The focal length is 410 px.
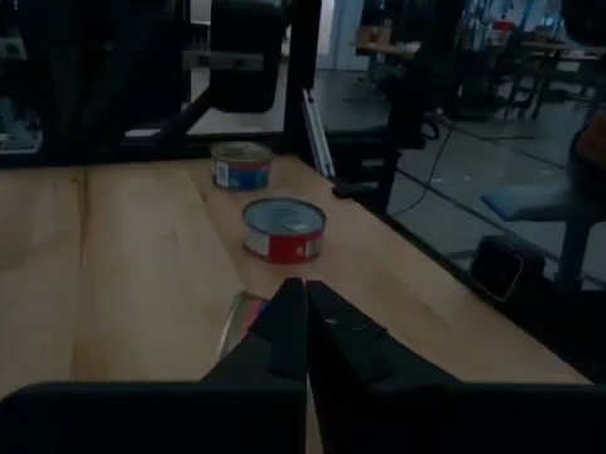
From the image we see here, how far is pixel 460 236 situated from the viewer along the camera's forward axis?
2260 millimetres

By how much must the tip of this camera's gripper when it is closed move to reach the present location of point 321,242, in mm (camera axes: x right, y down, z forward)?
(15, -4, 299)

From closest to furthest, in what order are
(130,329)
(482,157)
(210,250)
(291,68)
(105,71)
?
1. (105,71)
2. (130,329)
3. (210,250)
4. (291,68)
5. (482,157)

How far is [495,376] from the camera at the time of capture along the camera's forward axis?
0.292 meters

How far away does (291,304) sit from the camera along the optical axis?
0.087m

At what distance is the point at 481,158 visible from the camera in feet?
11.966

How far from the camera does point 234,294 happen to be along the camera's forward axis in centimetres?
34.0

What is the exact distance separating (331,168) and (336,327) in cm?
56.4

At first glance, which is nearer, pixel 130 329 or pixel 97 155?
pixel 130 329

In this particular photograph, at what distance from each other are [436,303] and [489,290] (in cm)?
4.7

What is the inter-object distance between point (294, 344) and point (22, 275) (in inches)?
13.86

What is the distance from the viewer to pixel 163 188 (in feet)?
1.693

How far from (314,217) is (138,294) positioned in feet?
0.597

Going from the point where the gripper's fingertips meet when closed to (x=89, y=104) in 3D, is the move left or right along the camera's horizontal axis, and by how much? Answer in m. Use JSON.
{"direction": "left", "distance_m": 0.096}

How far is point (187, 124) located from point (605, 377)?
569mm

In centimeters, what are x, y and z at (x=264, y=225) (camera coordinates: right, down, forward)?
(-3.7, -0.2, 38.8)

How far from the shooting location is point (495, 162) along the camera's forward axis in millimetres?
3610

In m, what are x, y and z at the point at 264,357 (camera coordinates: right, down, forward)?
(-0.006, 0.021, 0.064)

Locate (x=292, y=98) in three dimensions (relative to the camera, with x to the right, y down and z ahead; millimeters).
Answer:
(-19, -208, 667)

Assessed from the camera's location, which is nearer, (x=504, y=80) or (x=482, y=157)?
(x=482, y=157)

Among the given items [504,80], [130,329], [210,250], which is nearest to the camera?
[130,329]

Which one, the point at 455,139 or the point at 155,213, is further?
the point at 455,139

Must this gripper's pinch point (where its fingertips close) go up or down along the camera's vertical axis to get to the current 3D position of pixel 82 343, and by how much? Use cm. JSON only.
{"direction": "down", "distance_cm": 6.1}

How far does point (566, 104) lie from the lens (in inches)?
154.87

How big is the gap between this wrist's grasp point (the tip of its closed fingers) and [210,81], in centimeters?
17.8

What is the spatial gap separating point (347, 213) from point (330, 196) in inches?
2.16

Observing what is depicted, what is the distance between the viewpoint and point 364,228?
476 mm
